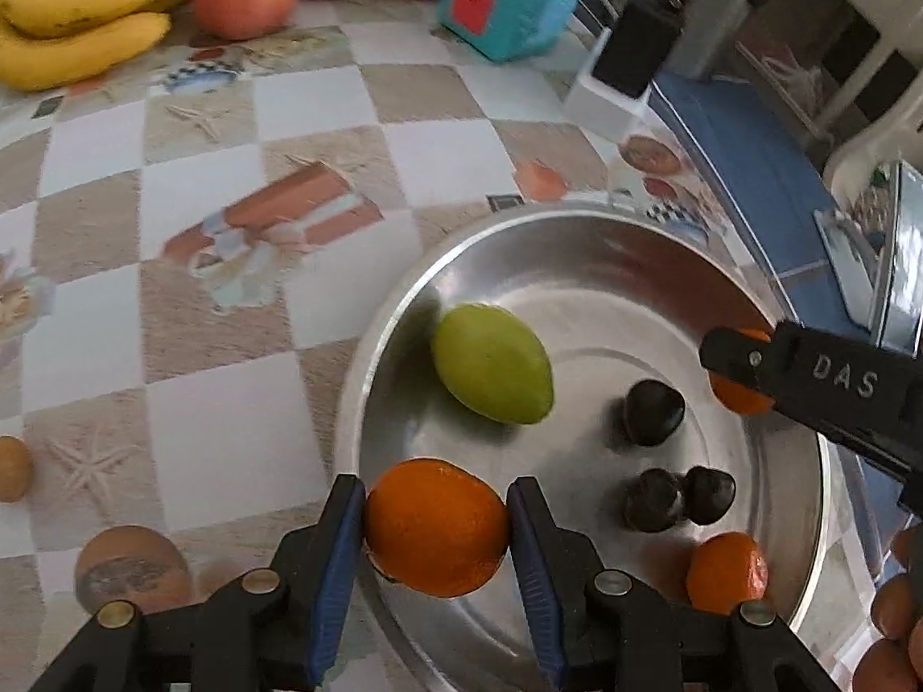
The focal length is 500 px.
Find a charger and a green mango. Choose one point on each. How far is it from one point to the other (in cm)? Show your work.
Charger: pixel (632, 49), depth ≈ 23.2 cm
Green mango: pixel (493, 364), depth ≈ 17.1 cm
Offset in the image plane ≈ 20.8 cm
Depth offset = 23.2 − 17.1 = 6.1 cm
Distance = √(offset in the image plane² + depth offset²) = √(20.8² + 6.1²) = 21.7 cm
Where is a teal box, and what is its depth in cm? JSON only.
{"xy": [504, 2], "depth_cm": 25.0}
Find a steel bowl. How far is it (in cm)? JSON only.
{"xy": [592, 240], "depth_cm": 21.6}
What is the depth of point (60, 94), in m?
0.23
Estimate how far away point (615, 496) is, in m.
0.19
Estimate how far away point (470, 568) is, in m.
0.10
